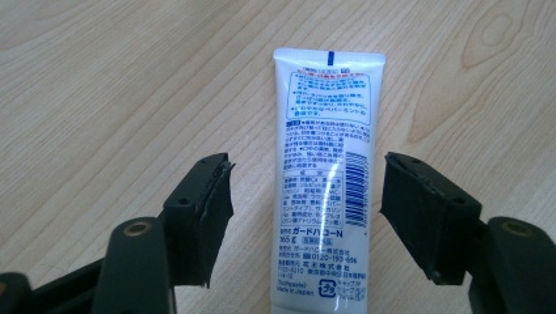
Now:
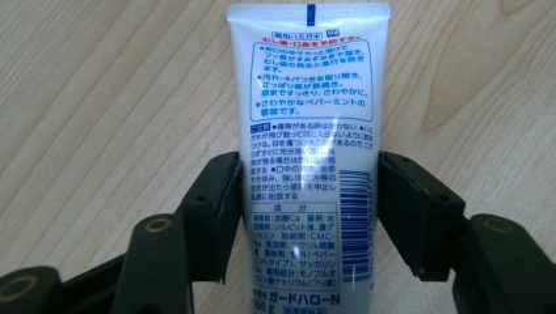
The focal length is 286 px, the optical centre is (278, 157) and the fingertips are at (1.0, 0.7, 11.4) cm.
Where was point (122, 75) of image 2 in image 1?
[194, 89]
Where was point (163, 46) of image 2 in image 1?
[225, 72]
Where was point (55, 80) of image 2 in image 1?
[146, 89]
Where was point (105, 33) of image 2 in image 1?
[186, 61]
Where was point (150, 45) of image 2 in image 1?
[216, 71]
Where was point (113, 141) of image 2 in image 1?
[180, 134]
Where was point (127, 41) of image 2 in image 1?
[201, 67]
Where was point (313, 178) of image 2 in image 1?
[328, 155]
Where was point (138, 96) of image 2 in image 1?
[203, 103]
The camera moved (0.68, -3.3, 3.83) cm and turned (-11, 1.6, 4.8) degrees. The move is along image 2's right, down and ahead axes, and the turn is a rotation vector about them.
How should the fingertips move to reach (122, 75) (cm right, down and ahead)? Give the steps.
Match in image 1: (194, 89)
Lens distortion: small
Corrected for the turn = (194, 89) rotated by (11, -1.6, -4.8) degrees = (171, 35)
Shift in x = 171 - 122 = 49 px
Pixels from centre = 171 - 278 = -107 px
Depth = (focal length * move right - pixels from centre * move ahead) / shift = (286 * 0.68 - (-107) * 3.83) / 49 = (194.48 - (-409.81)) / 49 = 604.29 / 49 = 12.3 cm
Right of the camera = (x - centre x) * depth / focal length = (122 - 278) * 12.3 / 286 = -6.7 cm
Down from the camera = (y - centre y) * depth / focal length = (75 - 157) * 12.3 / 286 = -3.5 cm
Offset = (right, down, depth) - fingertips = (-6.7, -3.5, 12.3) - (1.0, 0.7, 11.4) = (-7.7, -4.2, 0.9) cm
Between the fingers? no
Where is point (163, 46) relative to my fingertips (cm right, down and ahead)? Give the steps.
Match in image 1: (225, 72)
Lens distortion: small
Corrected for the turn = (225, 72) rotated by (11, -1.6, -4.8) degrees = (202, 13)
Shift in x = 202 - 163 = 39 px
Pixels from centre = 202 - 278 = -76 px
Depth = (focal length * move right - pixels from centre * move ahead) / shift = (286 * 0.68 - (-76) * 3.83) / 39 = (194.48 - (-291.08)) / 39 = 485.56 / 39 = 12.5 cm
Right of the camera = (x - centre x) * depth / focal length = (163 - 278) * 12.5 / 286 = -5.0 cm
Down from the camera = (y - centre y) * depth / focal length = (46 - 157) * 12.5 / 286 = -4.9 cm
Offset = (right, down, depth) - fingertips = (-5.0, -4.9, 12.5) - (1.0, 0.7, 11.4) = (-6.0, -5.6, 1.1) cm
Between the fingers? no
